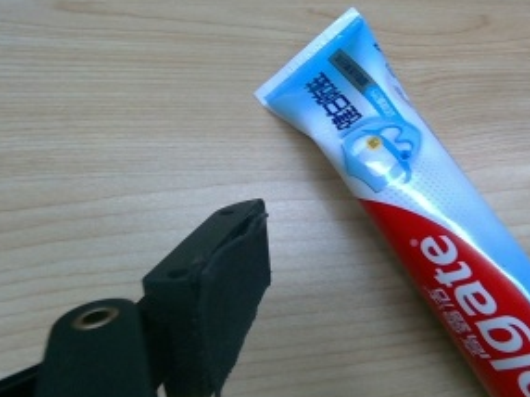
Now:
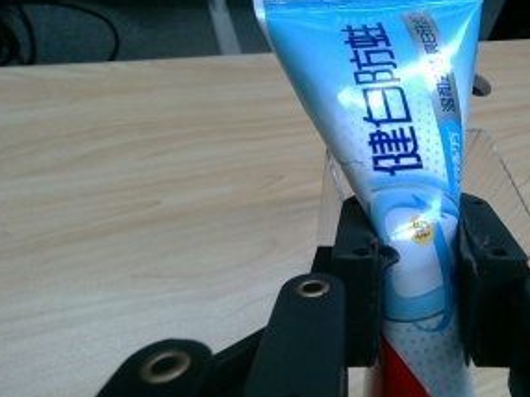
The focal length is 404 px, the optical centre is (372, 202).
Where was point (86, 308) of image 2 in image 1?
[254, 30]
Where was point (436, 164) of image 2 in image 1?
moved
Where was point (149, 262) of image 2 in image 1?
[329, 1]
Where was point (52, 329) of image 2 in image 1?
[216, 40]
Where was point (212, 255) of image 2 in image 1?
[405, 12]
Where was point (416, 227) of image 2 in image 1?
moved
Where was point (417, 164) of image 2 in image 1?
moved
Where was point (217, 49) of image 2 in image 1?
out of view
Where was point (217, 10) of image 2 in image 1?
out of view
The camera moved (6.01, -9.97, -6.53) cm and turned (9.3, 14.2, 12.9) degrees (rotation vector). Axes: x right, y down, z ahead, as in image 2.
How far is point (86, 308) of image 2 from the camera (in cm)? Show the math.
Match in image 1: (254, 30)
Lens distortion: small
With the camera's turn undone = (254, 30) rotated by (-9.3, -14.2, -12.9) degrees = (112, 131)
Disparity in y = 131 − 308 = -177 px
Pixels from centre = 131 − 202 = -71 px
Depth = (focal length × move down − pixels from centre × move ahead) ÷ disparity = (404 × (-9.97) − (-71) × (-6.53)) ÷ (-177) = (-4027.88 − 463.63) ÷ (-177) = -4491.51 ÷ (-177) = 25.4 cm
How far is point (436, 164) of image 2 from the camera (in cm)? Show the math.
Match in image 1: it moved, so can't triangulate
Depth by eye ≈ 8.9 cm
